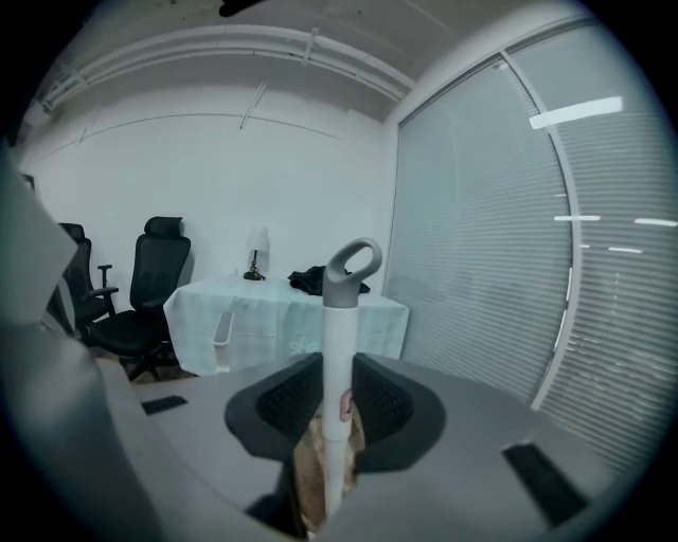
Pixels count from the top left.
Operator: For my depth test, please say which of the broom @ (340,317) and the spot at (440,158) is the farther object.
Robot: the spot at (440,158)
Operator: Based on this photo, what's the distance between the spot at (307,251) and the broom @ (340,317)? A rough figure will do.
Robot: approximately 120 centimetres
Operator: hey which is further back, the spot at (206,273) or the spot at (371,152)
Robot: the spot at (371,152)
Operator: From the camera, how far is the spot at (436,168)? A rough figure will do.
Robot: approximately 80 centimetres
